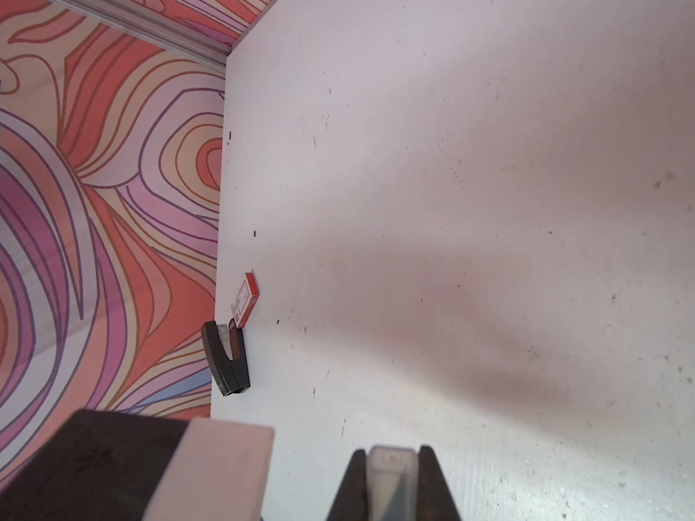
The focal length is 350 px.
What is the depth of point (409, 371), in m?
0.28
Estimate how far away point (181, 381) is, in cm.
62.4
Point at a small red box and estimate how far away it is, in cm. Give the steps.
Position in the image: (247, 296)
Opposite edges: (234, 324), (255, 278)
Span in pixels = √((255 - 234)² + (324 - 278)²) = 51 px
Actual span ≈ 7.4 cm
Depth = focal length × actual span / span in pixels = 350 × 7.4 / 51 = 50.8 cm
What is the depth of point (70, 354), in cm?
53.1
